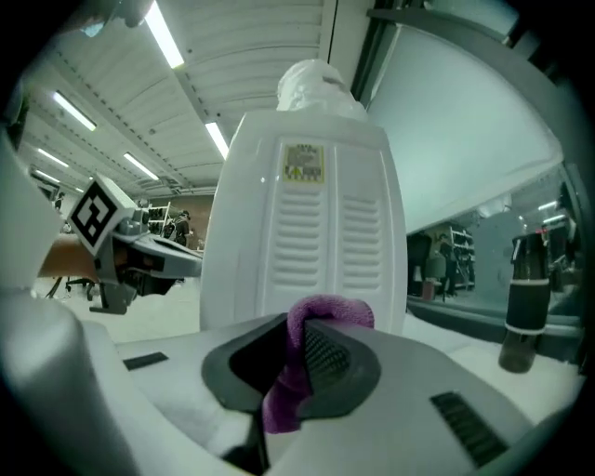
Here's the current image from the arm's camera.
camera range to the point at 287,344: 9 cm
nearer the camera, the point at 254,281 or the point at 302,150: the point at 254,281
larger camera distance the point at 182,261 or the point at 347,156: the point at 347,156
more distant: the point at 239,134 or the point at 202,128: the point at 202,128
